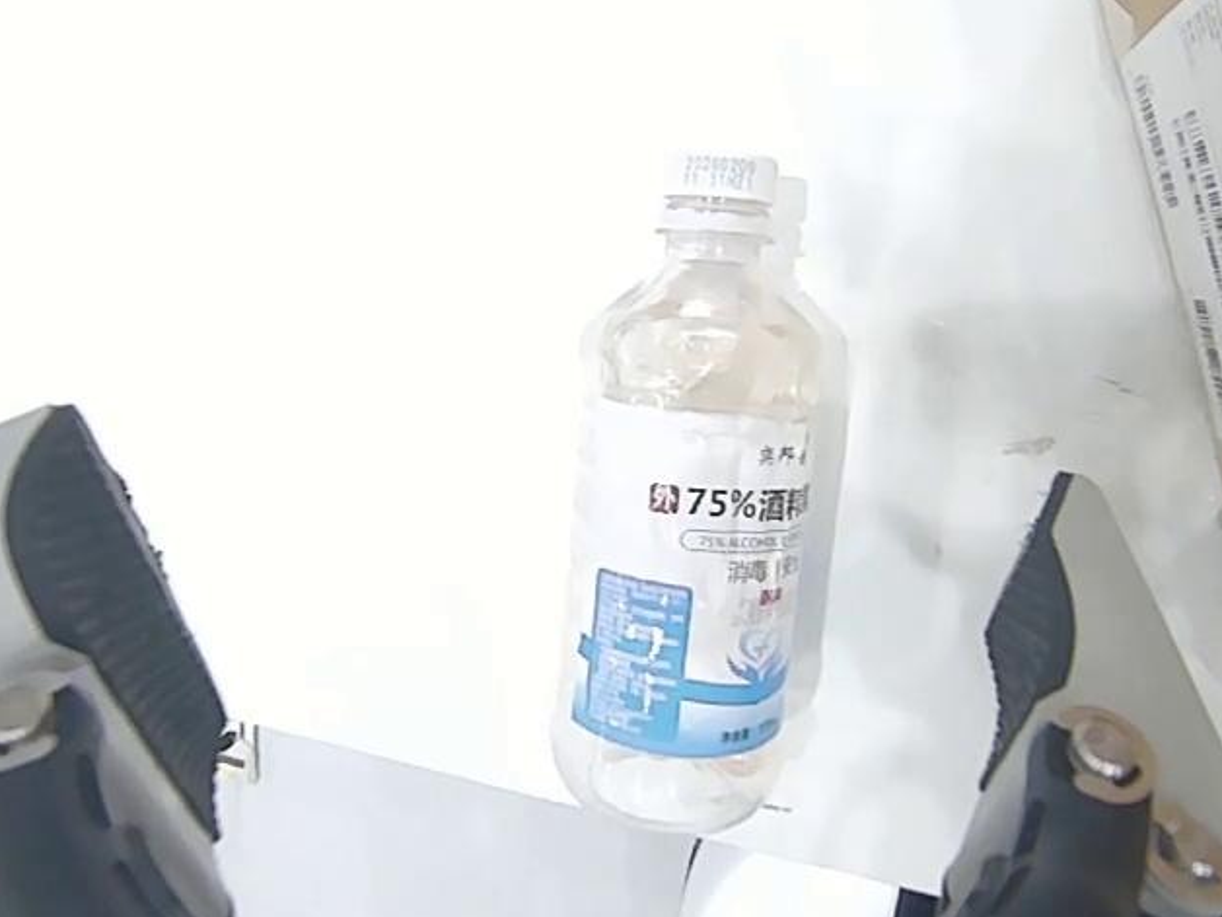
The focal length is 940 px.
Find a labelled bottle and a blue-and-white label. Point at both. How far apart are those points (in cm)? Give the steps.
Labelled bottle: pixel (699, 366), depth ≈ 23.0 cm
Blue-and-white label: pixel (689, 511), depth ≈ 23.0 cm
Difference across the image ≈ 3.5 cm
Depth difference = 23.0 − 23.0 = 0.0 cm
Straight-line distance = √(difference across the image² + depth difference²) = √(3.5² + 0.0²) = 3.5 cm
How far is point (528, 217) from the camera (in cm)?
29.4
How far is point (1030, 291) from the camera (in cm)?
25.6
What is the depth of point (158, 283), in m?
0.338
